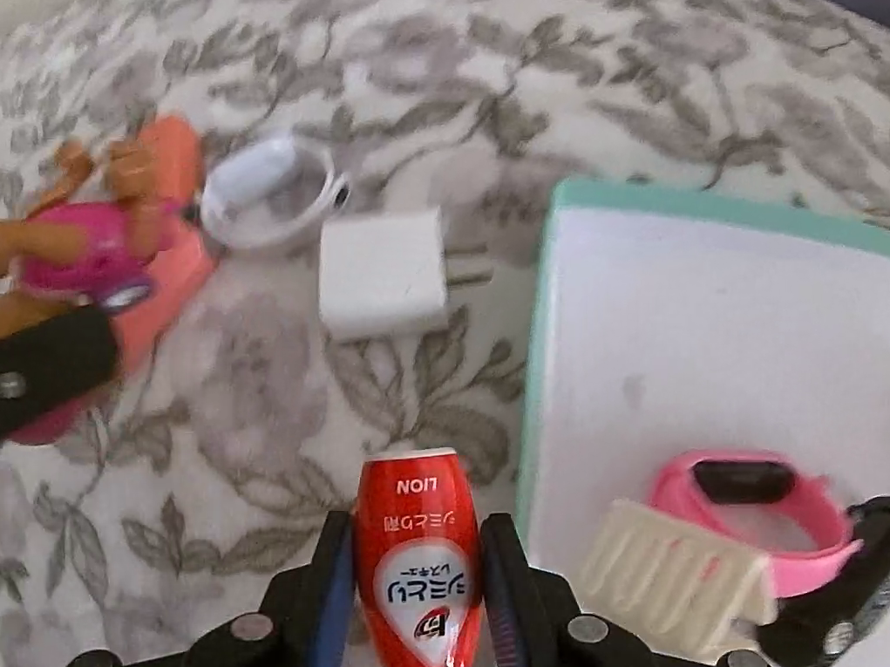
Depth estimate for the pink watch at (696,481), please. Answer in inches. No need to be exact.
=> The pink watch at (696,481) is at a depth of 6 inches.
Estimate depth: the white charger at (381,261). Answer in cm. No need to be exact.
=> Seen from the camera, the white charger at (381,261) lies at a depth of 17 centimeters.
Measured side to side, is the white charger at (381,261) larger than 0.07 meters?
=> no
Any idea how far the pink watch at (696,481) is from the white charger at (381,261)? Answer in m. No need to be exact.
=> Measured in 3D, the distance from the pink watch at (696,481) to the white charger at (381,261) is 0.12 meters.
